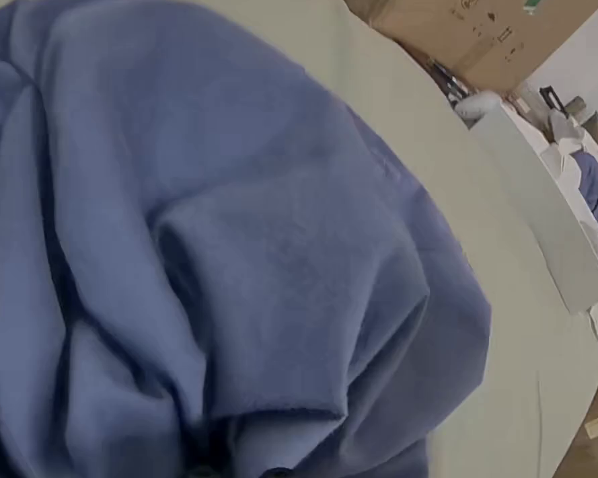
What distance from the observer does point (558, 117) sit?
808 mm

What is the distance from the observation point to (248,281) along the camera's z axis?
103mm

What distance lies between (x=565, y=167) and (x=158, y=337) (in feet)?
1.730

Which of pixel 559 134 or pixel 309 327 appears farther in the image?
pixel 559 134

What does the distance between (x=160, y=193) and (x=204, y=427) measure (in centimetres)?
7.0

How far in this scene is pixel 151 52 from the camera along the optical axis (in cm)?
12.8

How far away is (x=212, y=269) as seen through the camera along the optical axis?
0.328 ft

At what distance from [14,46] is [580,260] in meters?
0.539

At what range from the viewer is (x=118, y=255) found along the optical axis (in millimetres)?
91

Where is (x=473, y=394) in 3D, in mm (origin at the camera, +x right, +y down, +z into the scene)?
(110, 91, 208)

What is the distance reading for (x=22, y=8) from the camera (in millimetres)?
135

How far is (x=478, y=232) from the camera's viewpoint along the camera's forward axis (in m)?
0.326

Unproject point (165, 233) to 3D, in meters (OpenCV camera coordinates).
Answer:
(-0.036, -0.002, 0.101)

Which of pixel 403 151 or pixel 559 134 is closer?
pixel 403 151

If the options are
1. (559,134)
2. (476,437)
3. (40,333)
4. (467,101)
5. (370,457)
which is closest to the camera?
(40,333)

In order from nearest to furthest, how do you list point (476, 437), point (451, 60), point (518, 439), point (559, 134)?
1. point (476, 437)
2. point (518, 439)
3. point (451, 60)
4. point (559, 134)

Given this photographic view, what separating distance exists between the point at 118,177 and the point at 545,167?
0.486 m

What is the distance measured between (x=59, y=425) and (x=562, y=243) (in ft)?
1.662

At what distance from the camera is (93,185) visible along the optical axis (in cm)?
9.4

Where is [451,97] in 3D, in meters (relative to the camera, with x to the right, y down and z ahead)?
(0.235, -0.218, 0.542)

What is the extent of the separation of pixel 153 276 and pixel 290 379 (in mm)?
45

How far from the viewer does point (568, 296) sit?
394 millimetres

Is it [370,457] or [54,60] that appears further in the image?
[370,457]
